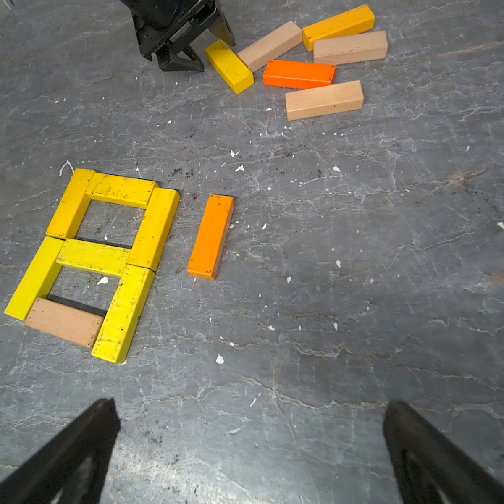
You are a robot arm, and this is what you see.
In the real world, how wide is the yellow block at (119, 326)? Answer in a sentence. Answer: It's about 32 mm across.
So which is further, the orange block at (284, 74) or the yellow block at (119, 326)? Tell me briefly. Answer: Looks like the orange block.
